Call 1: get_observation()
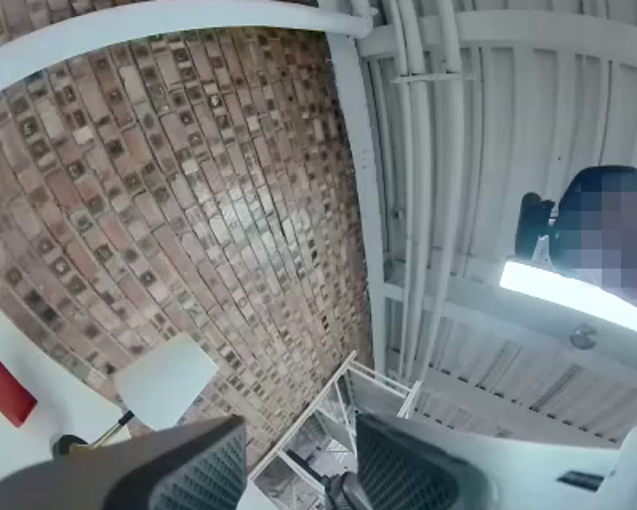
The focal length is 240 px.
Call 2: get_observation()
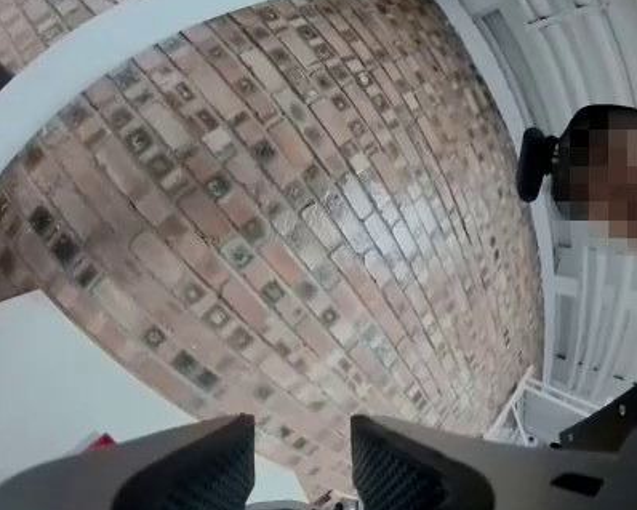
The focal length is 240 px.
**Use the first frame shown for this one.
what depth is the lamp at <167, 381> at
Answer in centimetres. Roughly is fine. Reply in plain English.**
I'd estimate 38 cm.

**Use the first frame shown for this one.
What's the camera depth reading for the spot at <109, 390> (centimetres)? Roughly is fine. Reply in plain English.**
The camera is 60 cm from the spot at <109, 390>.

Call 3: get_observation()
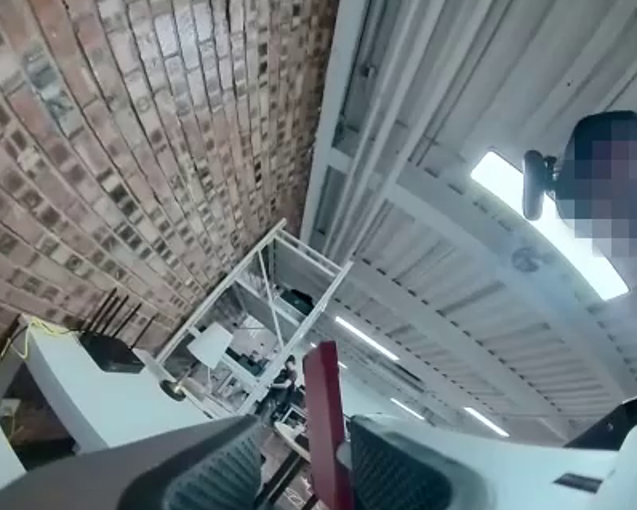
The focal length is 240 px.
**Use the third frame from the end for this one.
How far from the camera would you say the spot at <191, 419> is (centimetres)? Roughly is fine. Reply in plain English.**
Maybe 88 cm.

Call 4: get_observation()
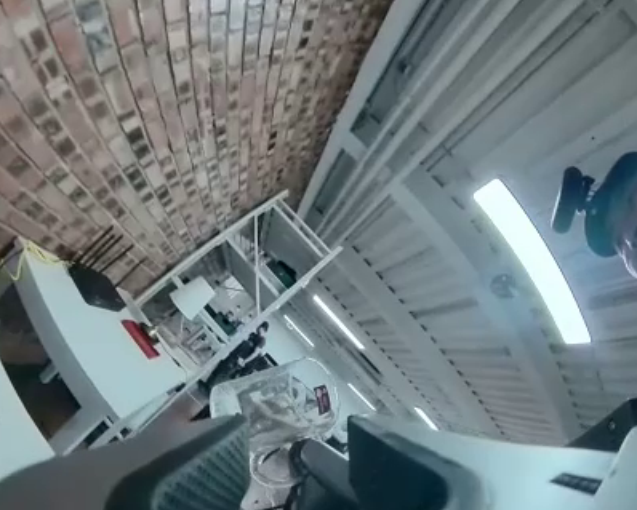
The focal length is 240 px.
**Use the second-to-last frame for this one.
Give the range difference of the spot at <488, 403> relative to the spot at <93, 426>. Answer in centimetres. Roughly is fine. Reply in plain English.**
About 366 cm further away.

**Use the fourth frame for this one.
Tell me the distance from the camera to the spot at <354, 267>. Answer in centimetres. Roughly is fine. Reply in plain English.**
I'd say 351 cm.

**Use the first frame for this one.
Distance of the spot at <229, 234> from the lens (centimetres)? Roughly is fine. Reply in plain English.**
It's about 93 cm away.

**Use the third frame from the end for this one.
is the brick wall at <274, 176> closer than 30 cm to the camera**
no

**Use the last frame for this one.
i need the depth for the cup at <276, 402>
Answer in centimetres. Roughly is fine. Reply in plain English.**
It's about 19 cm away.

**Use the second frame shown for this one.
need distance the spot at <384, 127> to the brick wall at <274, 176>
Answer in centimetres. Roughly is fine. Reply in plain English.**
My estimate is 37 cm.

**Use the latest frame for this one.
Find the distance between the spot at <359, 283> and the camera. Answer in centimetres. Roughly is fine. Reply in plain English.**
It's about 345 cm away.

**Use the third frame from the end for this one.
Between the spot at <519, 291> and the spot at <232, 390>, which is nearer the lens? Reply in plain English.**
The spot at <232, 390>, it seems.

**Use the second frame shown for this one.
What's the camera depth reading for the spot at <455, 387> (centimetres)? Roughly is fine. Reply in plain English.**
Depth: 92 cm.

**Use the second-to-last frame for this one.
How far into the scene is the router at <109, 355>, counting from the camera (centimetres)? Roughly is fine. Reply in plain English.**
About 62 cm from the camera.

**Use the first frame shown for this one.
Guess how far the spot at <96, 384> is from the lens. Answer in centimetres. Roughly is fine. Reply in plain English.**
Its depth is about 56 cm.

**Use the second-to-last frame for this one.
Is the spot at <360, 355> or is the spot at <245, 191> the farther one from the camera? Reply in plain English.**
The spot at <360, 355> is further.

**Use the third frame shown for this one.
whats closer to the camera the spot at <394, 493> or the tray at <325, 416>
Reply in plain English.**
The spot at <394, 493> is closer.

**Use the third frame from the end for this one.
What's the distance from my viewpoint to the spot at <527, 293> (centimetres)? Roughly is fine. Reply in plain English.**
120 cm, roughly.

